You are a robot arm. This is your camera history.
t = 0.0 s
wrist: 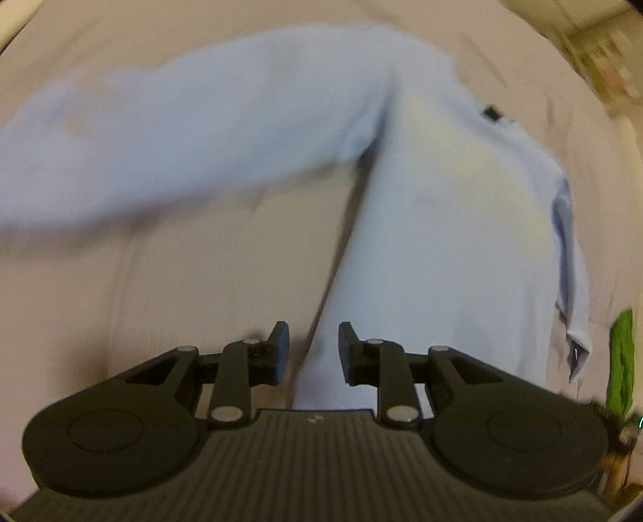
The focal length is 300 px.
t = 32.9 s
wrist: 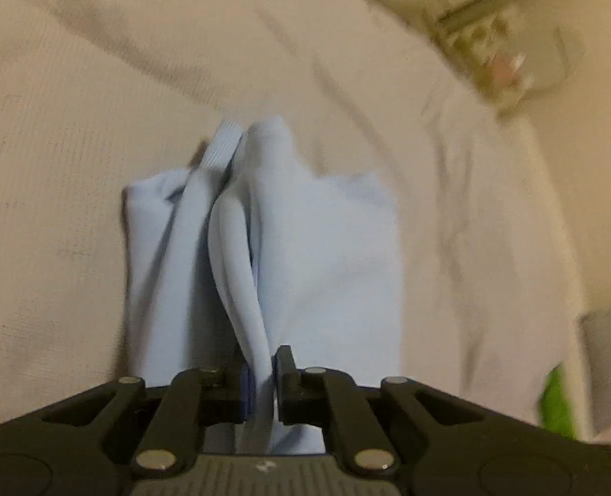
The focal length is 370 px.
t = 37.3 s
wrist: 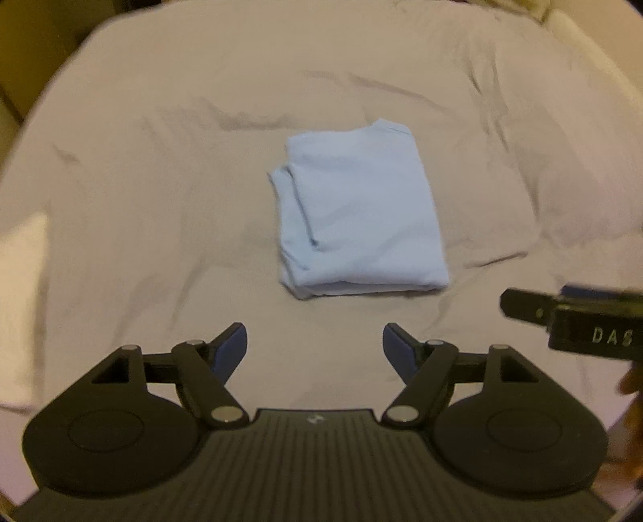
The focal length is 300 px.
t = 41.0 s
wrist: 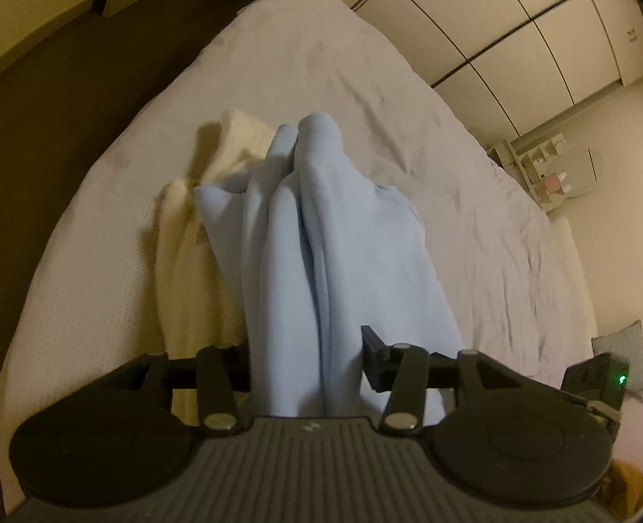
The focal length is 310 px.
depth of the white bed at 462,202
64.4 centimeters
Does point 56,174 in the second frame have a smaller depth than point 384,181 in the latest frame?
yes
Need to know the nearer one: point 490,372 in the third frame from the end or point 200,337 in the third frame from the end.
point 200,337 in the third frame from the end
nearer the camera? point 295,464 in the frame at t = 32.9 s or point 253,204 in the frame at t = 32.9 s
point 295,464 in the frame at t = 32.9 s
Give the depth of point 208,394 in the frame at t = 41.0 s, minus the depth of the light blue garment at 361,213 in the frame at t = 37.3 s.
-32.9 centimeters
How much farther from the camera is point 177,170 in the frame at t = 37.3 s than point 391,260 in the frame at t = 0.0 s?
15.9 centimeters
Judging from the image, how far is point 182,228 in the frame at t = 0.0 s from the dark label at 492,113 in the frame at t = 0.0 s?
44.4 centimeters
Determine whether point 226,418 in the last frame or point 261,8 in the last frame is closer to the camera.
point 226,418 in the last frame
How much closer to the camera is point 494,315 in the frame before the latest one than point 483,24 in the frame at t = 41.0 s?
90.9 centimeters
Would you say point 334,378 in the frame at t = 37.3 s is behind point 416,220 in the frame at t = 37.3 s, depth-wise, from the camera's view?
no
